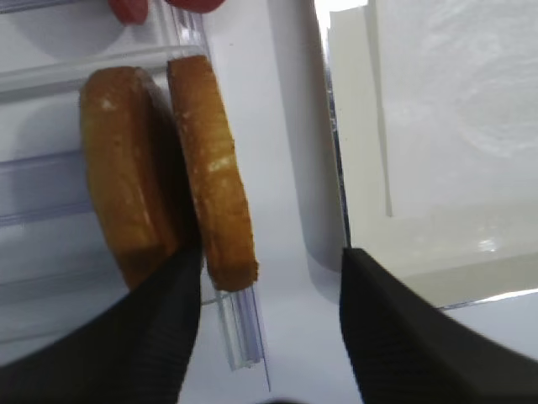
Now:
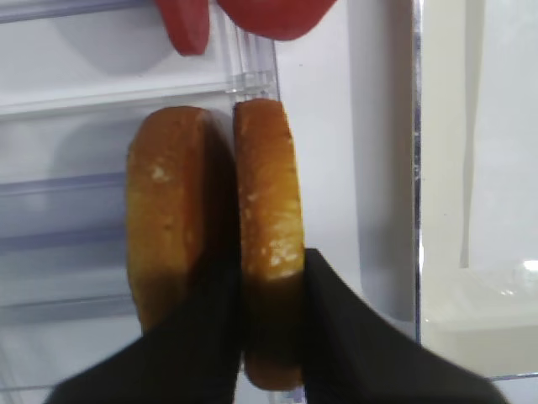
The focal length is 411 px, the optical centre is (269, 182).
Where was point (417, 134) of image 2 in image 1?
[330, 91]
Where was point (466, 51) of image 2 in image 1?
[367, 26]
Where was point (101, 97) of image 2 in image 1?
[58, 80]
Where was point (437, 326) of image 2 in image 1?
hidden
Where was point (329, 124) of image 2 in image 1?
[260, 94]
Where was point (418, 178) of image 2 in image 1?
[335, 130]
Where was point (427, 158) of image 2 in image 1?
[346, 119]
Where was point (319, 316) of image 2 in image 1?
on the gripper
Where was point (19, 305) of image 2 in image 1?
out of view
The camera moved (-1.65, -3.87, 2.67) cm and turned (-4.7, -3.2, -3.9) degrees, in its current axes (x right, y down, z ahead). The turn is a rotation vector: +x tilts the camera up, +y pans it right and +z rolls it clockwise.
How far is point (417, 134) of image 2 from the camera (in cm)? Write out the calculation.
Same point in image 1: (330, 91)
Lens distortion: small
Without the rotation = (330, 91) rotated by (4.7, 3.2, 3.9) degrees = (363, 59)
Shift in y = 59 − 134 = -75 px
Pixels from centre = 59 − 182 = -123 px
Depth = (focal length × move down − pixels from centre × move ahead) ÷ shift = (411 × (-3.87) − (-123) × 2.67) ÷ (-75) = (-1590.57 − (-328.41)) ÷ (-75) = -1262.16 ÷ (-75) = 16.8 cm
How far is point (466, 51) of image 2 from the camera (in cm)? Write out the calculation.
Same point in image 1: (367, 26)
Lens distortion: small
Without the rotation = (367, 26) rotated by (4.7, 3.2, 3.9) degrees = (408, -8)
Shift in y = -8 − 51 = -59 px
Pixels from centre = -8 − 182 = -190 px
Depth = (focal length × move down − pixels from centre × move ahead) ÷ shift = (411 × (-3.87) − (-190) × 2.67) ÷ (-59) = (-1590.57 − (-507.3)) ÷ (-59) = -1083.27 ÷ (-59) = 18.4 cm
